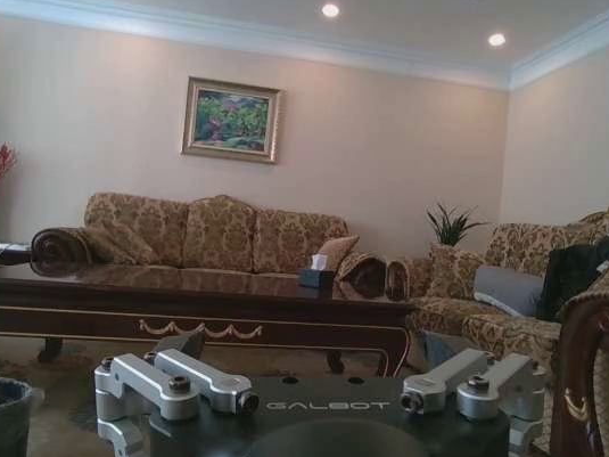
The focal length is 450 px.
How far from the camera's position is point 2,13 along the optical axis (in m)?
3.374

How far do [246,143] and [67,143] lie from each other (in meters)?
1.417

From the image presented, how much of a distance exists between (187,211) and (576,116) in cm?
307.2

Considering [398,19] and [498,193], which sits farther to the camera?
[498,193]

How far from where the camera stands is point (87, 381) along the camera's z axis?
1.957m

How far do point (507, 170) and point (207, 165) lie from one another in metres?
2.732

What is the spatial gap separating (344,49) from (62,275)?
312.7cm

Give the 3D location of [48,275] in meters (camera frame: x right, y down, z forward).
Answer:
(-0.973, 0.177, 1.646)

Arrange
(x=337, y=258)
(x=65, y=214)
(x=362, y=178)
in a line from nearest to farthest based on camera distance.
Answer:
(x=337, y=258)
(x=65, y=214)
(x=362, y=178)

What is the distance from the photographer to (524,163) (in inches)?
156.56

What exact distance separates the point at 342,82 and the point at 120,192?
6.894 ft

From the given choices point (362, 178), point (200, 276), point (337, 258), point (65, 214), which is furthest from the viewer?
point (362, 178)

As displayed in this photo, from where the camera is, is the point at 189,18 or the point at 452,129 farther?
the point at 452,129

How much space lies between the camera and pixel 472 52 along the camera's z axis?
157.08 inches

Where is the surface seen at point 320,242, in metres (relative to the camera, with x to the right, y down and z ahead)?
(0.123, 0.109, 3.517)

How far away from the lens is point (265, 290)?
5.902 feet

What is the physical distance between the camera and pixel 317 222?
3553 mm

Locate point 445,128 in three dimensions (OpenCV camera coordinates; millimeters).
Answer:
(1292, -919, 4127)

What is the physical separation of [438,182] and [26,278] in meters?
3.450

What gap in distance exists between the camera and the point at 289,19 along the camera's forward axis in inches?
143.27

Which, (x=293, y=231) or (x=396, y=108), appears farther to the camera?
(x=396, y=108)

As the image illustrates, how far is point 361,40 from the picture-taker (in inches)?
153.84

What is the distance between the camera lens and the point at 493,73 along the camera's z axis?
422.6 cm
